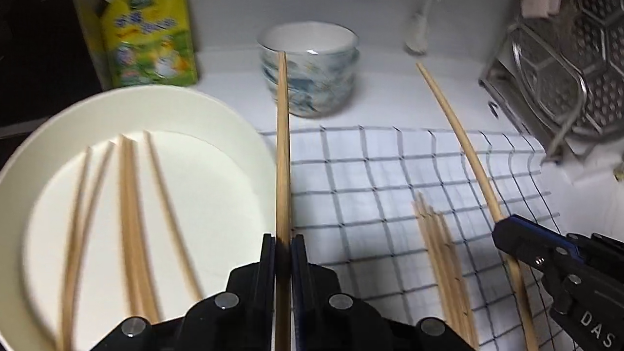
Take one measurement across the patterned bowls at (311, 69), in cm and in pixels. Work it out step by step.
True size ≈ 10.8 cm
Edge pixels: (263, 73), (356, 67)
Apparent size = √((356 − 263)² + (73 − 67)²) = 93 px
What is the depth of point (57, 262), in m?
0.213
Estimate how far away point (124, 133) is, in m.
0.311
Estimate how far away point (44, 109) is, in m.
0.340
